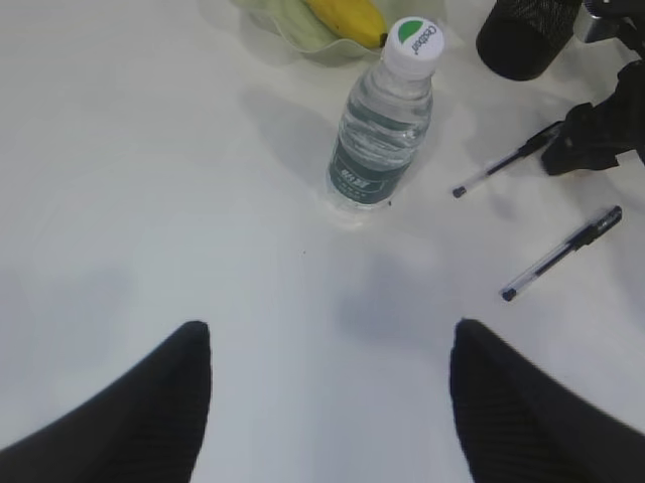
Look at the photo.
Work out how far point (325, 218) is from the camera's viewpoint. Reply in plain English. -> Point (325, 218) has a depth from the camera of 41.8cm.
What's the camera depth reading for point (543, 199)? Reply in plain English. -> Point (543, 199) is at a depth of 45.6cm.
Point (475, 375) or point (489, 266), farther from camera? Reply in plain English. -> Of point (475, 375) and point (489, 266), the one with the larger depth is point (489, 266).
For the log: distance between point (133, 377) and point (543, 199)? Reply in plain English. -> The real-world distance between point (133, 377) and point (543, 199) is approximately 43.8cm.
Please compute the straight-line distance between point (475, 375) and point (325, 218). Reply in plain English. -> The straight-line distance between point (475, 375) and point (325, 218) is 31.8cm.
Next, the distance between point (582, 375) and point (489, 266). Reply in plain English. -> The vector from point (582, 375) to point (489, 266) has a length of 11.0cm.
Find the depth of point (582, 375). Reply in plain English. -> The camera sees point (582, 375) at a depth of 39.7cm.
